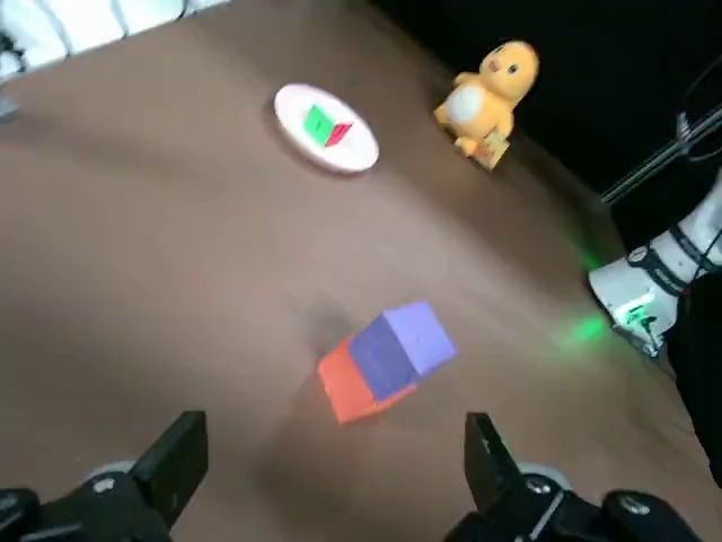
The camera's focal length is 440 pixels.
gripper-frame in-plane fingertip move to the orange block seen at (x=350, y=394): Left 0.8 centimetres, down 9.1 centimetres
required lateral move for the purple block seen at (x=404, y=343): Right
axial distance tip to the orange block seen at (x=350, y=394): 24.4 centimetres
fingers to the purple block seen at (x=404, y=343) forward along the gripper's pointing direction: 20.0 centimetres
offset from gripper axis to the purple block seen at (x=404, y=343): Right 3.9 centimetres, down 2.9 centimetres
